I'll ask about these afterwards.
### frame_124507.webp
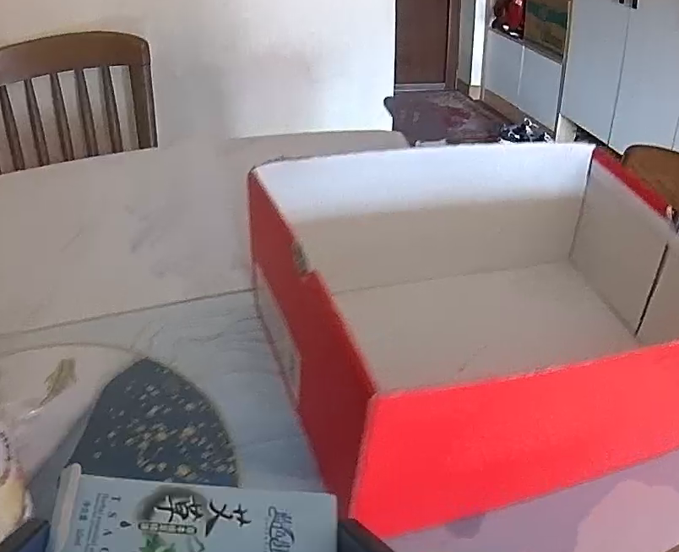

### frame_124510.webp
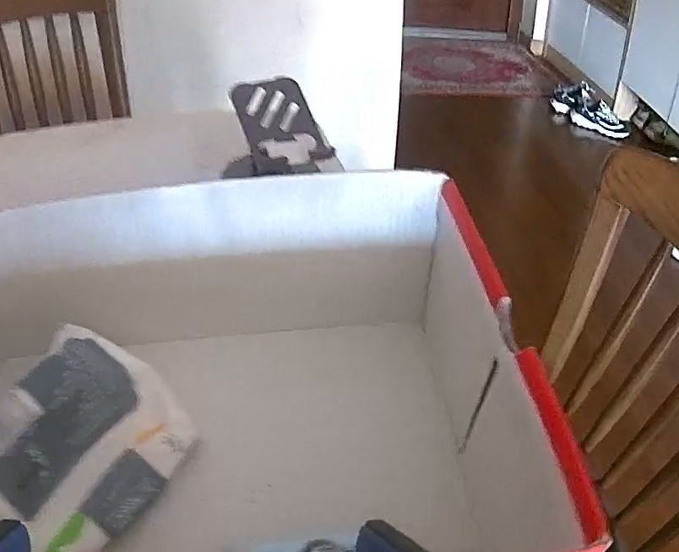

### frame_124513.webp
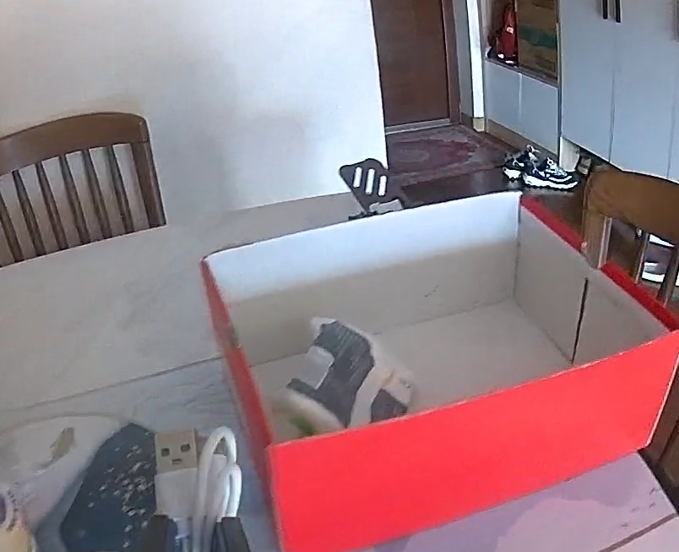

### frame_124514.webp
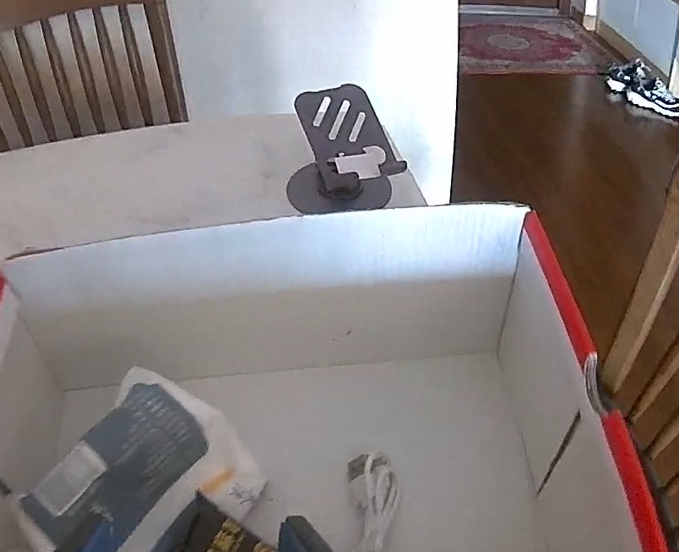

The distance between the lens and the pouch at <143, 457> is 11 in.
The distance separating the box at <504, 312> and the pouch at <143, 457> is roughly 9 in.
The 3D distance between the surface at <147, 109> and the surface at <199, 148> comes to 28 in.
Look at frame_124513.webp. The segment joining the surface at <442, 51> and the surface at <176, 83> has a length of 90 in.
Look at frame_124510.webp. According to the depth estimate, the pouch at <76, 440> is 11 in from the camera.
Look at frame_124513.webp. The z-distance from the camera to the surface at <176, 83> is 52 in.
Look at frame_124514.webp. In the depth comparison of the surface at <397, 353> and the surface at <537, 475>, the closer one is the surface at <537, 475>.
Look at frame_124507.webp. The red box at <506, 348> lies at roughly 17 in from the camera.
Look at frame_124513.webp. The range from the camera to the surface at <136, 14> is 48 in.
